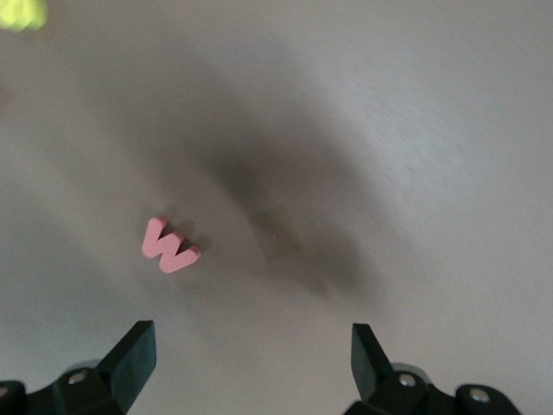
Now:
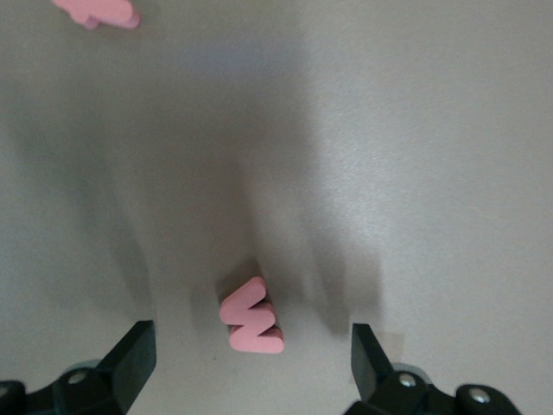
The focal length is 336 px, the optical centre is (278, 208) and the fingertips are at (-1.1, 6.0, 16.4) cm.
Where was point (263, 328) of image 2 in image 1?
[175, 249]
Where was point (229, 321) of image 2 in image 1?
[151, 254]
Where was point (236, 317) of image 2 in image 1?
[153, 249]
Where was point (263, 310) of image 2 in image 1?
[169, 236]
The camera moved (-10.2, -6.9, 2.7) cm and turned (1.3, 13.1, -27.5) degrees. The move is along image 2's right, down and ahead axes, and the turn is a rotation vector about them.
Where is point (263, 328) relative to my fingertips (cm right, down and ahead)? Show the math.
Match in image 1: (175, 249)
Lens distortion: small
Without the rotation = (175, 249) rotated by (-1.3, -13.1, 27.5) degrees = (75, 184)
Shift in x = 75 − 263 = -188 px
Pixels from centre = 75 − 278 = -203 px
Depth = (focal length × move right − pixels from centre × move ahead) ÷ shift = (336 × (-10.2) − (-203) × 2.7) ÷ (-188) = (-3427.2 − (-548.1)) ÷ (-188) = -2879.1 ÷ (-188) = 15.3 cm
Right of the camera = (x − centre x) × depth ÷ focal length = (263 − 278) × 15.3 ÷ 336 = -0.7 cm
Down from the camera = (y − centre y) × depth ÷ focal length = (328 − 208) × 15.3 ÷ 336 = 5.5 cm
Offset = (right, down, depth) − fingertips = (-0.7, 5.5, 15.3) − (-1.1, 6.0, 16.4) = (0.4, -0.5, -1.1) cm
Between the fingers? yes
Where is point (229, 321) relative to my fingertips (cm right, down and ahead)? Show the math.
Match in image 1: (151, 254)
Lens distortion: small
Without the rotation = (151, 254) rotated by (-1.3, -13.1, 27.5) degrees = (45, 176)
Shift in x = 45 − 229 = -184 px
Pixels from centre = 45 − 278 = -233 px
Depth = (focal length × move right − pixels from centre × move ahead) ÷ shift = (336 × (-10.2) − (-233) × 2.7) ÷ (-184) = (-3427.2 − (-629.1)) ÷ (-184) = -2798.1 ÷ (-184) = 15.2 cm
Right of the camera = (x − centre x) × depth ÷ focal length = (229 − 278) × 15.2 ÷ 336 = -2.2 cm
Down from the camera = (y − centre y) × depth ÷ focal length = (321 − 208) × 15.2 ÷ 336 = 5.1 cm
Offset = (right, down, depth) − fingertips = (-2.2, 5.1, 15.2) − (-1.1, 6.0, 16.4) = (-1.1, -0.9, -1.2) cm
Between the fingers? maybe
